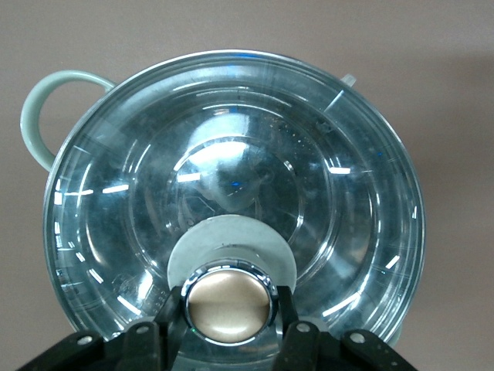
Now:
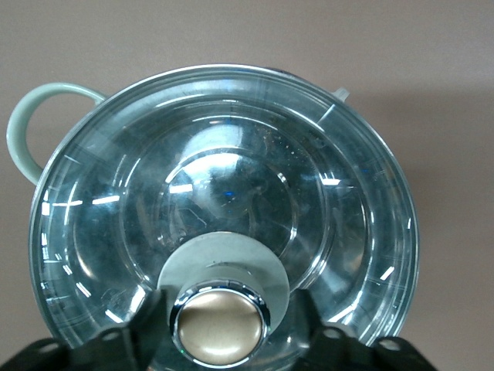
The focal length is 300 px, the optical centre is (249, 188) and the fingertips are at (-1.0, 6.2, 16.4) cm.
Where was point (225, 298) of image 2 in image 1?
[234, 278]
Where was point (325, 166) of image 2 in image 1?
[331, 153]
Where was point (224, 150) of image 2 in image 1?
[231, 138]
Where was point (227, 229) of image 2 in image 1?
[235, 212]
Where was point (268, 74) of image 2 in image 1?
[275, 59]
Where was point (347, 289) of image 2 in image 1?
[354, 274]
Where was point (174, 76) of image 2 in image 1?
[181, 63]
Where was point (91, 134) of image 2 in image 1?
[99, 123]
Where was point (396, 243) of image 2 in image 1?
[402, 230]
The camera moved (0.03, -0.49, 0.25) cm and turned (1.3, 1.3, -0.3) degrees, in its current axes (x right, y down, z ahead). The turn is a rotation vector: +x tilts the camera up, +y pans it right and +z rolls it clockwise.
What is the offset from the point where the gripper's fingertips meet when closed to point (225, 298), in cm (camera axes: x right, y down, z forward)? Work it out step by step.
In image 1: (234, 278)
Lens distortion: small
Corrected for the turn = (234, 278) rotated by (-1.3, -1.3, 0.3) degrees = (227, 286)
Parallax in y = 286 - 298 = -12 px
Pixels from centre = 286 - 188 = 98 px
Depth = (focal length · move down - pixels from centre · move ahead) / parallax = (300 · (-0.49) - 98 · 0.25) / (-12) = (-147 - 24.5) / (-12) = -171.5 / (-12) = 14.3 cm
Right of the camera = (x - centre x) · depth / focal length = (225 - 249) · 14.3 / 300 = -1.1 cm
Down from the camera = (y - centre y) · depth / focal length = (298 - 188) · 14.3 / 300 = 5.2 cm
Offset = (right, down, depth) - fingertips = (-1.1, 5.2, 14.3) - (-1.0, 6.2, 16.4) = (-0.1, -1.0, -2.1) cm
Between the fingers? maybe
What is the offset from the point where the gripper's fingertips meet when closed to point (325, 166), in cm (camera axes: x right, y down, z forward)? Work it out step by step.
In image 1: (331, 153)
Lens distortion: small
Corrected for the turn = (331, 153) rotated by (-1.3, -1.3, 0.3) degrees = (324, 160)
Parallax in y = 160 - 166 = -6 px, too small to triangulate
Depth ≈ 20.6 cm
Right of the camera = (x - centre x) · depth / focal length = (325 - 249) · 20.6 / 300 = 5.2 cm
Down from the camera = (y - centre y) · depth / focal length = (166 - 188) · 20.6 / 300 = -1.5 cm
Offset = (right, down, depth) - fingertips = (5.2, -1.5, 20.6) - (-1.0, 6.2, 16.4) = (6.2, -7.7, 4.2) cm
Between the fingers? no
